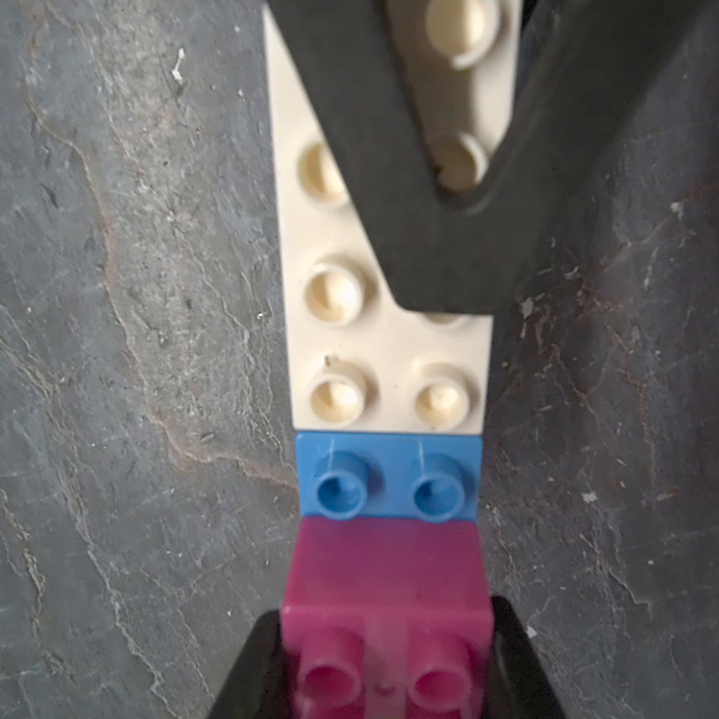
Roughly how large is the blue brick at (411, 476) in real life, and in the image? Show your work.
True size ≈ 3.2 cm
Edge pixels: (298, 475), (479, 478)
Apparent size = √((479 - 298)² + (478 - 475)²) = 181 px
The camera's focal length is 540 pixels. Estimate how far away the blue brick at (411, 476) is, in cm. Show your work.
Depth = focal length × true size / apparent size = 540 × 3.2 / 181 = 9.5 cm
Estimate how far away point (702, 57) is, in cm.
14.3
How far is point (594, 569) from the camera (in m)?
0.183
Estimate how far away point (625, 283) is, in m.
0.158
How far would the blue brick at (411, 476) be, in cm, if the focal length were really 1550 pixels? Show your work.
Depth = focal length × true size / apparent size = 1550 × 3.2 / 181 = 27.4 cm
